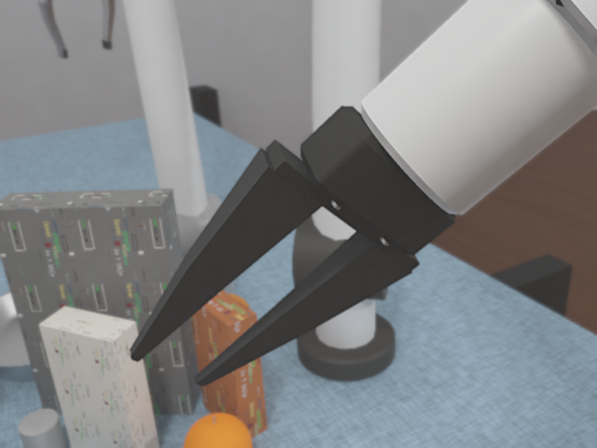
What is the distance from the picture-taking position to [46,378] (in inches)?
29.49

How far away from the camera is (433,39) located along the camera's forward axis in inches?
8.91

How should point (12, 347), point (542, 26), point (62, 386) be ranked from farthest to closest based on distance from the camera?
point (12, 347) > point (62, 386) > point (542, 26)

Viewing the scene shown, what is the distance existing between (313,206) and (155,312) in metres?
0.09

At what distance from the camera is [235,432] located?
641 mm

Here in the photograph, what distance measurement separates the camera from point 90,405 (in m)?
0.66

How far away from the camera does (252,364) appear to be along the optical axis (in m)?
0.68

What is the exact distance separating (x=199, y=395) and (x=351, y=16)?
0.51 m

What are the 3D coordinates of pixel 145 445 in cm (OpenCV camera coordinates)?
(-17.0, 24.8, 67.8)

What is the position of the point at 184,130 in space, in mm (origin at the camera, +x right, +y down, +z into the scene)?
(-169, -139, 900)

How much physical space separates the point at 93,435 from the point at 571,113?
0.63m

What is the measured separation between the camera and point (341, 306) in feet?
0.95

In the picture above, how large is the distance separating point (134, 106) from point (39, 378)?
10.169 feet

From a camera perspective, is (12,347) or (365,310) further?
(12,347)

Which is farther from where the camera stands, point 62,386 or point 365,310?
point 365,310

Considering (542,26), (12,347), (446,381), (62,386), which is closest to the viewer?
(542,26)

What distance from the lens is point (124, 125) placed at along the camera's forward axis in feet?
7.04

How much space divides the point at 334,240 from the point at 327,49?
23.0 centimetres

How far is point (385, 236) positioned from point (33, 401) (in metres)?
0.70

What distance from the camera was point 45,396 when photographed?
0.76 m

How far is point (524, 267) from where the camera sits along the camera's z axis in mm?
1867

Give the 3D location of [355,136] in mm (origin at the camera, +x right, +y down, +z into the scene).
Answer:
(21, -32, 223)
